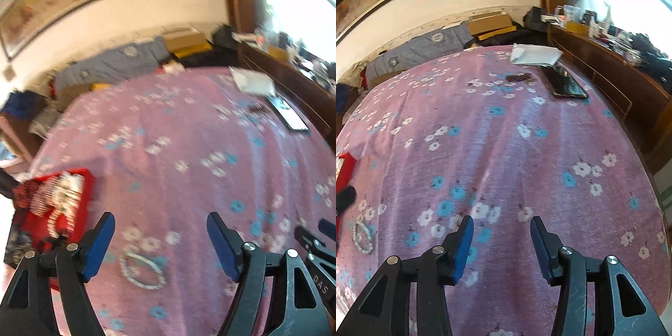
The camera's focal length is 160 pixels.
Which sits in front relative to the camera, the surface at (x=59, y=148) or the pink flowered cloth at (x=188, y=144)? the pink flowered cloth at (x=188, y=144)
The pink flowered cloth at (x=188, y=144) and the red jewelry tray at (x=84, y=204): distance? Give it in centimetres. 23.6 cm
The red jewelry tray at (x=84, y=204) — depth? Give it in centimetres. 25.3 cm
